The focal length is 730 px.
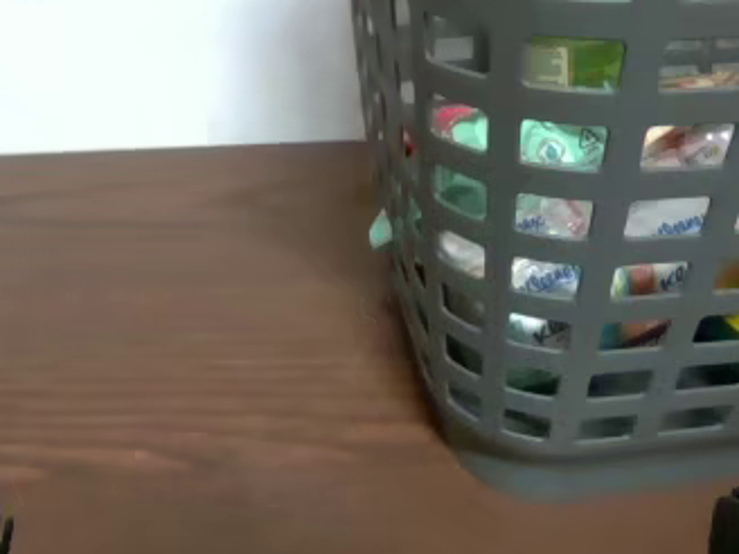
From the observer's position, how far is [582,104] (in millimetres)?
183

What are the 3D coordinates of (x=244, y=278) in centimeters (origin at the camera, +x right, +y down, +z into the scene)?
(-7.6, 0.0, 44.3)

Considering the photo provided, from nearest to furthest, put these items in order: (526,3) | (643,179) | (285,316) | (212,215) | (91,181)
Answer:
(526,3)
(643,179)
(285,316)
(212,215)
(91,181)

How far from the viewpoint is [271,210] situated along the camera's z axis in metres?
0.513

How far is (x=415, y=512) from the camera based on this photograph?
0.298 meters

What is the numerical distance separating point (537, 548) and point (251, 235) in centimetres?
28.0

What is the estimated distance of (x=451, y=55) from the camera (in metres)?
0.206

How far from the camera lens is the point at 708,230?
0.210m

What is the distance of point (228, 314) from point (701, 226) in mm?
268

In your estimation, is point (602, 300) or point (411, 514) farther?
point (411, 514)

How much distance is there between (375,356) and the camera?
381 mm

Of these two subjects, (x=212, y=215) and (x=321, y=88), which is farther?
(x=321, y=88)

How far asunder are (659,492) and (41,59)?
1.704 feet

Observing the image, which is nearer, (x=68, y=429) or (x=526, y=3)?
(x=526, y=3)

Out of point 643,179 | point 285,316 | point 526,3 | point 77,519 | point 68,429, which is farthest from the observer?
point 285,316

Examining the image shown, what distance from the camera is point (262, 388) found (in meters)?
0.359

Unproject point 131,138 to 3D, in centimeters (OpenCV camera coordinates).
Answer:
(-19.8, -11.5, 60.1)

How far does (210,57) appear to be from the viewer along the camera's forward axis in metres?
0.569

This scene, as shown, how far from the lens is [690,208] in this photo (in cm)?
21.1

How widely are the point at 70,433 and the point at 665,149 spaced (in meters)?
0.277

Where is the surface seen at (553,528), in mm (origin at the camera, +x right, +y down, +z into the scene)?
(72, 99, 292)

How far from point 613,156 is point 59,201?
443mm

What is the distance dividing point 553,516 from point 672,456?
53mm
